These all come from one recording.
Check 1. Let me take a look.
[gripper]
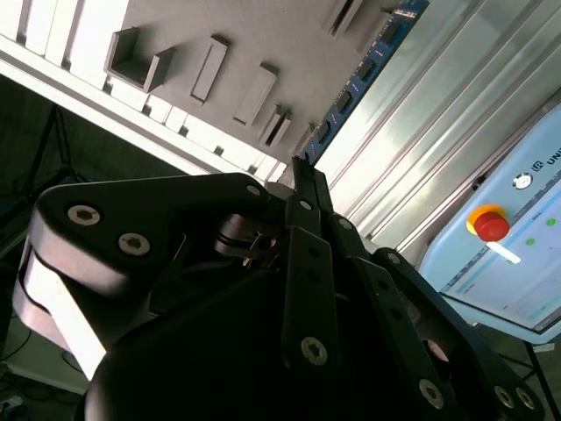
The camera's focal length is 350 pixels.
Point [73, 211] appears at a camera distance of 72mm.
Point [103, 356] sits 63mm from the camera.
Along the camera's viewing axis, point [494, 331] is 1631mm out.
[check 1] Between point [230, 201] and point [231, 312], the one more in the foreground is point [231, 312].
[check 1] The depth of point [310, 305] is 76mm.
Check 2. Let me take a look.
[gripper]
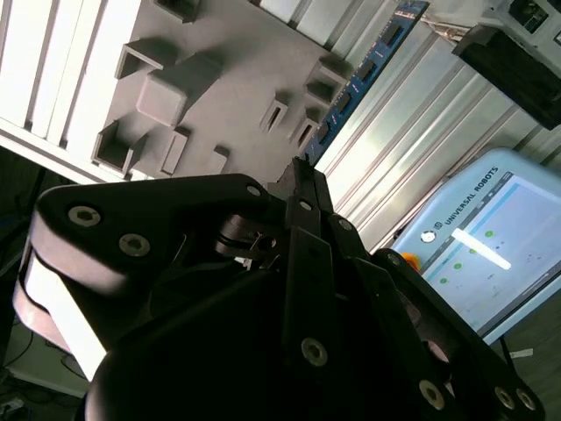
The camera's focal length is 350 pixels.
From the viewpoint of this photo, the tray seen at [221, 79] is 347mm away.
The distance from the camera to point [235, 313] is 72mm.
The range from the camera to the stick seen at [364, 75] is 158mm.
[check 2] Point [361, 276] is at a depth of 95mm.
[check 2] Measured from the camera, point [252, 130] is 374mm away.
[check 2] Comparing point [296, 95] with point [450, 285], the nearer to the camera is point [296, 95].
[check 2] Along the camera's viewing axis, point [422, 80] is 346mm out.
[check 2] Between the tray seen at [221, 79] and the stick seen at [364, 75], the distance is 223mm.
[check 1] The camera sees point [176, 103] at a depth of 324mm.
